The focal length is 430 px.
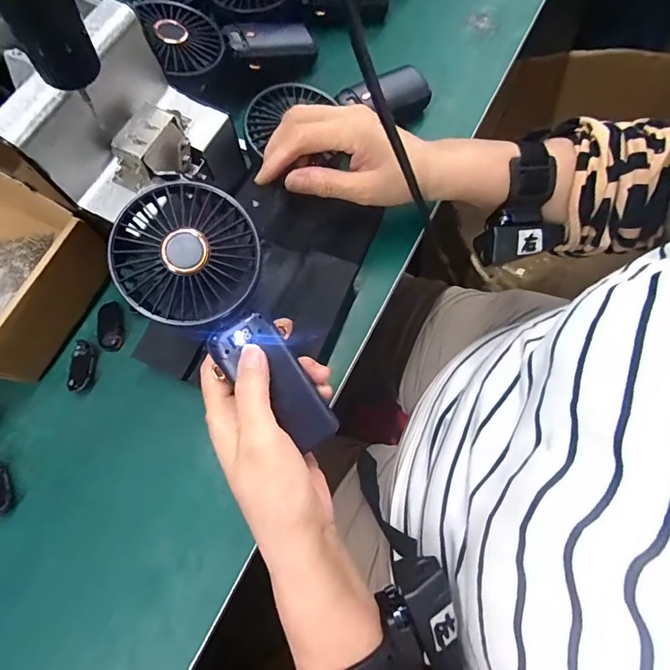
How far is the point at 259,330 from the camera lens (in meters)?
0.266

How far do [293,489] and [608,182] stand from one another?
0.321m

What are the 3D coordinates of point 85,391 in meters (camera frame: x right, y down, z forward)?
(-0.206, 0.046, 0.350)

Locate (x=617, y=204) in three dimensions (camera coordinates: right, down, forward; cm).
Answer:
(21.8, -10.1, 33.6)

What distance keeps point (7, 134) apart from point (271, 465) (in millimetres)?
252

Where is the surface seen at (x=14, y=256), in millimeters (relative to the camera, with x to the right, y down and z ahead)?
(-279, -68, 366)

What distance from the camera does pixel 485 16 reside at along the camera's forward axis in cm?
45.5

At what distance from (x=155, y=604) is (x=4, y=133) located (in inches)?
12.95

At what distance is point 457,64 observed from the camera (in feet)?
1.512

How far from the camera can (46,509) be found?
331 mm

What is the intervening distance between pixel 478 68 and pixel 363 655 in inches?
20.79

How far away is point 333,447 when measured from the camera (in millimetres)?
546

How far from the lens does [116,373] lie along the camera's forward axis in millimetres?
353

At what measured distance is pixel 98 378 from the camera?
1.158 feet

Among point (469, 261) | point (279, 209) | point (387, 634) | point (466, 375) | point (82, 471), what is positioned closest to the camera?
point (387, 634)

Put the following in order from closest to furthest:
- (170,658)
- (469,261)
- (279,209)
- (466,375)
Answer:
(170,658), (279,209), (466,375), (469,261)

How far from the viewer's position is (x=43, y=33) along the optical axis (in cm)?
20.7

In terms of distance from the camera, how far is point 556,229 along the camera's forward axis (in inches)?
14.65

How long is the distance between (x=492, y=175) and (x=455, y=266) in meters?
0.364

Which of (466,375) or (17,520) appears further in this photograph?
(466,375)

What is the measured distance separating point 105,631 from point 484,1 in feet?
2.212

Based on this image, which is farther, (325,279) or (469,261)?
(469,261)

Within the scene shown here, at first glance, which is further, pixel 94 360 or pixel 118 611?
pixel 94 360
